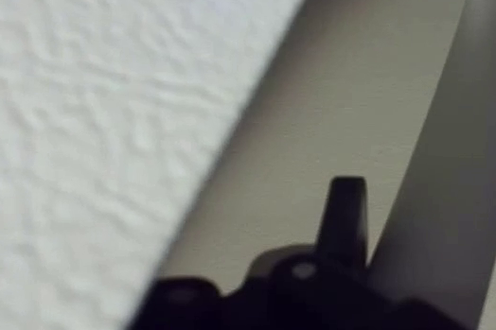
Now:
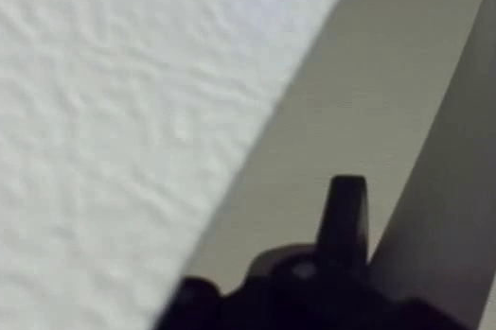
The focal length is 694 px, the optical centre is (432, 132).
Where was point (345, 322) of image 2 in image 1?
on the gripper
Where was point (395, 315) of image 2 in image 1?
on the gripper
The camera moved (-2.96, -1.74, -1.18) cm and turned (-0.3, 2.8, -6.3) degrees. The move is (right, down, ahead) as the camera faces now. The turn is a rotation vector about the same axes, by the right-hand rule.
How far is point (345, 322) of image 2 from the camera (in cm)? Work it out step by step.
Match in image 1: it moves with the camera, so can't triangulate
Depth by eye: about 9.8 cm
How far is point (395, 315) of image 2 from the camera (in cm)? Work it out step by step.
Match in image 1: it moves with the camera, so can't triangulate
Depth by eye: about 9.6 cm
